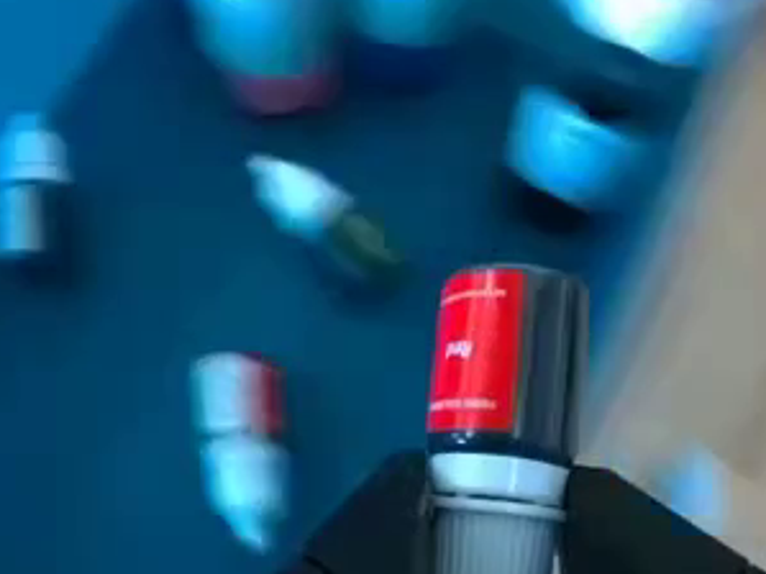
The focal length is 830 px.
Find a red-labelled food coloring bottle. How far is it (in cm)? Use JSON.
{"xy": [508, 367], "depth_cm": 9.4}
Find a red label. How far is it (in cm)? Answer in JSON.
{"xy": [480, 316], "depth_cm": 9.7}
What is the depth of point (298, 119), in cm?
27.7
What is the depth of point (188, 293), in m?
0.253
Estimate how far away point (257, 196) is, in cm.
26.7
